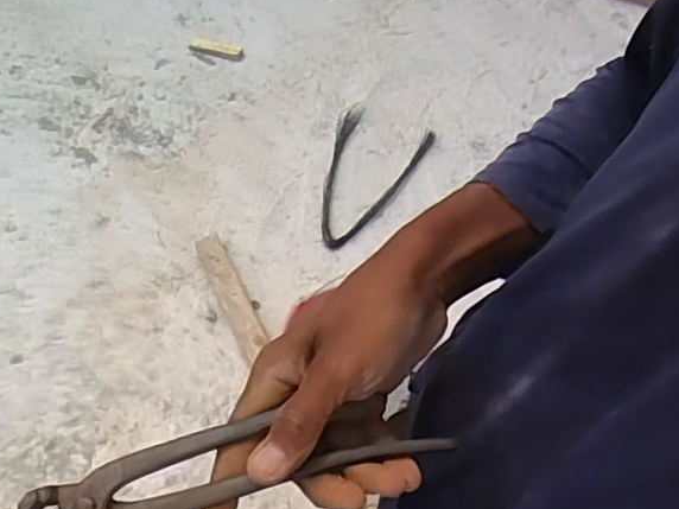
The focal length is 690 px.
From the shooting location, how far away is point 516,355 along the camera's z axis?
1.150 feet

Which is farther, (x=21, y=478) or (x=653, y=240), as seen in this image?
(x=21, y=478)

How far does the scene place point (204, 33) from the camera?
83.35 inches

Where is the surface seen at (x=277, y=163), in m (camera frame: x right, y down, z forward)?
(-0.168, -0.247, 1.850)

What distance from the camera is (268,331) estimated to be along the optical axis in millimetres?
1515

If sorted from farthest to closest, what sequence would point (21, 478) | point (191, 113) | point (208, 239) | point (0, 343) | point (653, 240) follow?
point (191, 113) > point (208, 239) > point (0, 343) > point (21, 478) > point (653, 240)

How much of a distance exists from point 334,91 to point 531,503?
1.782 meters

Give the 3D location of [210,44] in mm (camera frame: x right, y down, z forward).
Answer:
(-395, -644, 2104)

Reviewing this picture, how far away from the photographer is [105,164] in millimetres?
1799

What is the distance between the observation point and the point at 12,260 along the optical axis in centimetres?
162.0

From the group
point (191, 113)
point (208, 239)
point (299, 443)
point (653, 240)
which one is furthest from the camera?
point (191, 113)

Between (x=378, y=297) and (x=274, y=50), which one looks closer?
(x=378, y=297)

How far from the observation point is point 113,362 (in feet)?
4.912

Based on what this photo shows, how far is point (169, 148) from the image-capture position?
1850 millimetres

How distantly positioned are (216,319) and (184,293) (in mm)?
110

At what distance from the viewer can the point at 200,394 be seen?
149.1cm

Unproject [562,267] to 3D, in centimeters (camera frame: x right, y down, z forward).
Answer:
(10.2, 0.6, 31.2)

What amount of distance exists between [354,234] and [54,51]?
40.98 inches

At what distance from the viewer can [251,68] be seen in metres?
2.060

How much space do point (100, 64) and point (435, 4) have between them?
1.076 m

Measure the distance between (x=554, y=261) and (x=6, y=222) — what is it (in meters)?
1.626

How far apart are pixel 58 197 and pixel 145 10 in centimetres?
74.1

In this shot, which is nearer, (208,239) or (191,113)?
(208,239)
